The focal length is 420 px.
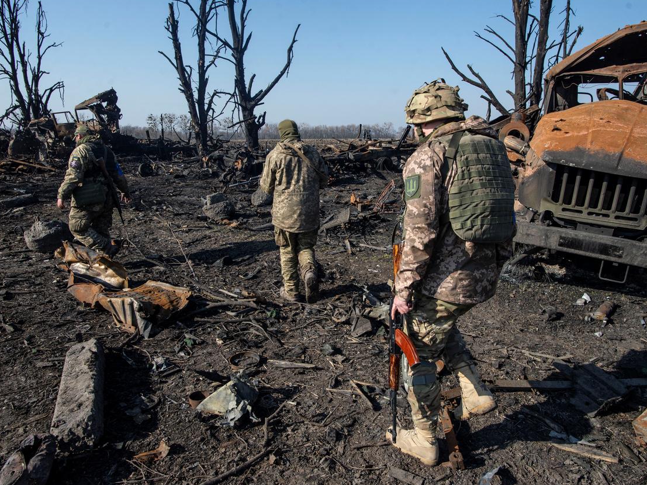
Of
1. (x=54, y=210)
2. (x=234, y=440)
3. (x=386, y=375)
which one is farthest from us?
(x=54, y=210)

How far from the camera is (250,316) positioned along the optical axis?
4.53 meters

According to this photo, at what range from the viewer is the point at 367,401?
317 cm

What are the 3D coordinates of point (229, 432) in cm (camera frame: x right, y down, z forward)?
(-62, 127, 285)

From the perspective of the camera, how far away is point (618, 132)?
4314mm

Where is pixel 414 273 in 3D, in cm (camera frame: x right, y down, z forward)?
(51, 17, 233)

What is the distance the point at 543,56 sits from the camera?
11.1m

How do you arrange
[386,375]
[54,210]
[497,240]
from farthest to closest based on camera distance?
[54,210], [386,375], [497,240]

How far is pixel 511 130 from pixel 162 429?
6.07 m

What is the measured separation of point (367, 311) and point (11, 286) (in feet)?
14.2

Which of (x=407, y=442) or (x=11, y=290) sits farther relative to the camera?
(x=11, y=290)

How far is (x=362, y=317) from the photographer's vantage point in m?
4.33

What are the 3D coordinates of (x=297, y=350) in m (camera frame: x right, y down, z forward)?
(-0.24, 1.00, 3.92)

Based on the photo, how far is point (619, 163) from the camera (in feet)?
13.2

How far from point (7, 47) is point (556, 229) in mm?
27586

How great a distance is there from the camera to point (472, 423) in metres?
2.88

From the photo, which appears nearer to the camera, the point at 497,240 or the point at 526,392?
the point at 497,240

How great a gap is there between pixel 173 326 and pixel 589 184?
14.6 ft

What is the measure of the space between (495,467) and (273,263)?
14.3 feet

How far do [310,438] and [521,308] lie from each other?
3050 millimetres

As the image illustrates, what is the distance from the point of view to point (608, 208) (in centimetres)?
429

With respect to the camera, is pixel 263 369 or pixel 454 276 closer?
pixel 454 276

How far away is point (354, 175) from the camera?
14886mm
